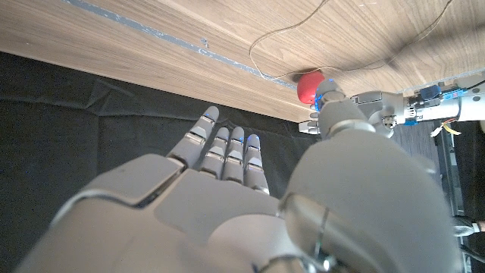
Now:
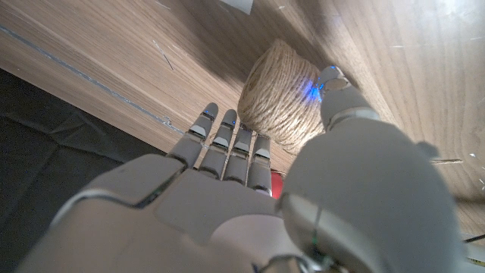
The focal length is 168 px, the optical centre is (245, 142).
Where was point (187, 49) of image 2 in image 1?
out of view
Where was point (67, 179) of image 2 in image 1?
[123, 144]
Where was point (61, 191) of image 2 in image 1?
[124, 155]
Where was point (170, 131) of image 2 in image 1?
[204, 61]
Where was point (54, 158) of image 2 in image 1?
[103, 129]
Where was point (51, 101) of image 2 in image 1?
[69, 76]
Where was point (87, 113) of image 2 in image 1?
[107, 78]
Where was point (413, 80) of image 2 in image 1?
out of view
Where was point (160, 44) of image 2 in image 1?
out of view
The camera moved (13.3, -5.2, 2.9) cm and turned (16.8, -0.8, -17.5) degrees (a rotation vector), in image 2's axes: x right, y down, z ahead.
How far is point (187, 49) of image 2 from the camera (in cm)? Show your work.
Same point in image 1: out of view, so can't triangulate
Estimated depth ≈ 18.7 cm
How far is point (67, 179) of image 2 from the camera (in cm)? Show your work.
Same point in image 1: (123, 144)
Lens distortion: small
Without the rotation = (123, 144) rotated by (-16.8, 0.8, 17.5) degrees = (122, 156)
Shift in x = 122 - 67 = 55 px
Pixels from centre = 122 - 245 = -123 px
Depth = (focal length * move right - pixels from centre * move ahead) / shift = (168 * 13.3 - (-123) * 2.9) / 55 = (2234.4 - (-356.7)) / 55 = 2591.1 / 55 = 47.1 cm
